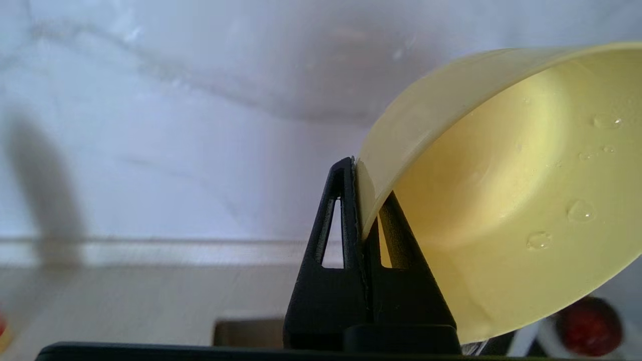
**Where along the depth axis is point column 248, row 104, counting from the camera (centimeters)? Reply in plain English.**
Measured from the camera, point column 248, row 104 is 39 cm away.

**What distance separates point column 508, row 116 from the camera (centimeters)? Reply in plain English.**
The camera is separated from point column 508, row 116 by 15 cm.

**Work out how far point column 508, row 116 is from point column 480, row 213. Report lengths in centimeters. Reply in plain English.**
The direct distance between point column 508, row 116 and point column 480, row 213 works out to 5 cm.

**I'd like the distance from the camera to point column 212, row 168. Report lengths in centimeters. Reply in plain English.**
Along the camera's viewing axis, point column 212, row 168 is 43 cm out.

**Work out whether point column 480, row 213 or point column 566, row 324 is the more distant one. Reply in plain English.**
In terms of distance to the camera, between point column 480, row 213 and point column 566, row 324 the larger belongs to point column 566, row 324.

